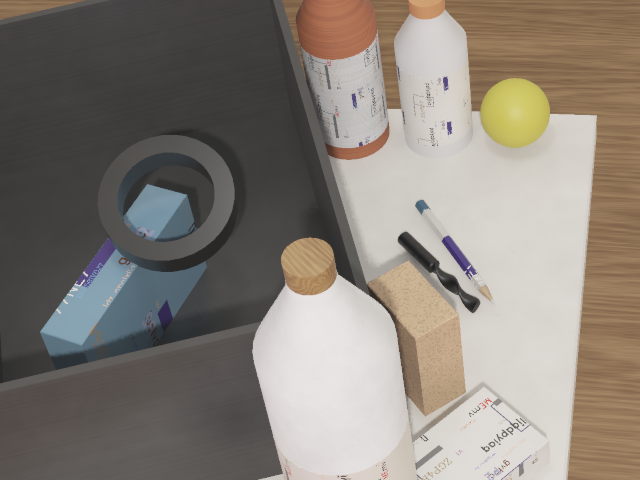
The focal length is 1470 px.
From the camera's viewpoint, the farther of the spot at pixel (19, 368) and the spot at pixel (202, 403) is the spot at pixel (19, 368).
From the camera's viewpoint, the farther of the pencil near (454, 249) and the bottle near (332, 375) is the pencil.
From the camera's viewpoint, the farther of the box near (481, 444) and the spot at pixel (387, 81) is the spot at pixel (387, 81).
The distance from the camera to the spot at pixel (255, 290) is 1.23 m.
The range from the camera to the spot at pixel (347, 82) is 1.26 m.
